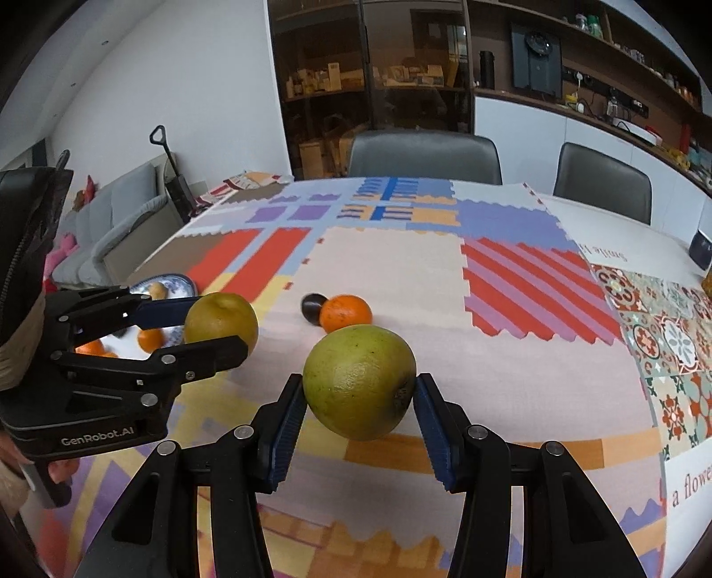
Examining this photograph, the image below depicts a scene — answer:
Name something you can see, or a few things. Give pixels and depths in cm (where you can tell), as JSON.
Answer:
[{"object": "greener pear", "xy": [359, 381], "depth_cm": 8.8}, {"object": "sofa", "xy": [103, 231]}]

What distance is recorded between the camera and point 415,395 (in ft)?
0.349

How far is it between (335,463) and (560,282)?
30.4cm

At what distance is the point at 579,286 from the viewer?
255 mm

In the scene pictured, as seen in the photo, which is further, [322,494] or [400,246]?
[400,246]

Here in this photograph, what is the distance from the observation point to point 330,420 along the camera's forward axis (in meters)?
0.093

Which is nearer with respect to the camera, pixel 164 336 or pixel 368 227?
pixel 164 336

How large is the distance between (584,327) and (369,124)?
3.729ft

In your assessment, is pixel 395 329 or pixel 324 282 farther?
pixel 324 282

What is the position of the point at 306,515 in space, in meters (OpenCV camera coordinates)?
(-0.033, 0.127, 0.129)

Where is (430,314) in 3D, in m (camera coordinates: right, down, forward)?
(0.064, 0.007, 0.246)

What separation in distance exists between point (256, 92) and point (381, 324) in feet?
5.559

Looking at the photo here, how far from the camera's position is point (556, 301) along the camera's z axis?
0.790 ft

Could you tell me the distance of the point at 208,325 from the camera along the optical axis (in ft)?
0.450

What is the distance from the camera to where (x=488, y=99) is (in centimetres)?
71.0

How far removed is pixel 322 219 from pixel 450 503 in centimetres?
40.5

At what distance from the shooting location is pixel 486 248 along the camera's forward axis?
323 millimetres

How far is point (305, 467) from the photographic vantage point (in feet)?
0.501
